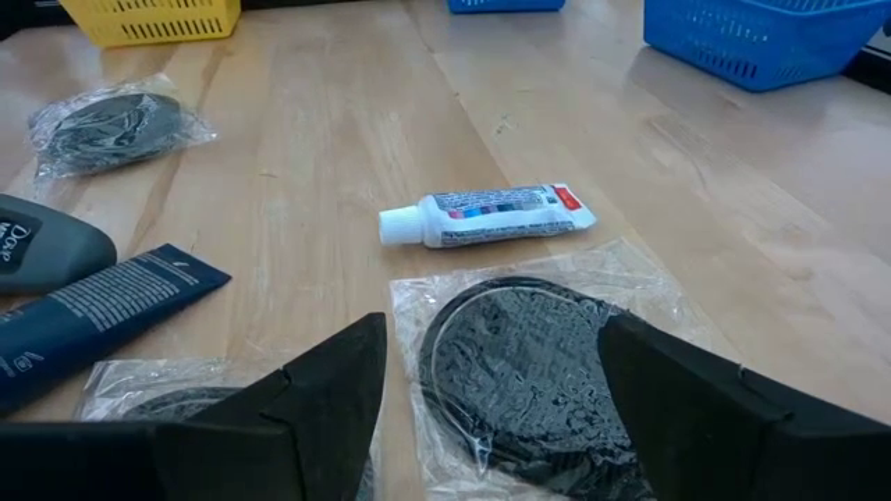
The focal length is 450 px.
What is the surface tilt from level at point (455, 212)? About 16 deg.
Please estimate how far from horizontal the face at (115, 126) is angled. About 7 deg.
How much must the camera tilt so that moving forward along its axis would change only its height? About 48 deg.
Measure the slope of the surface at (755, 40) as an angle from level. About 81 deg.
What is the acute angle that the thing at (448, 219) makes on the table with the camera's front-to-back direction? About 74 deg.
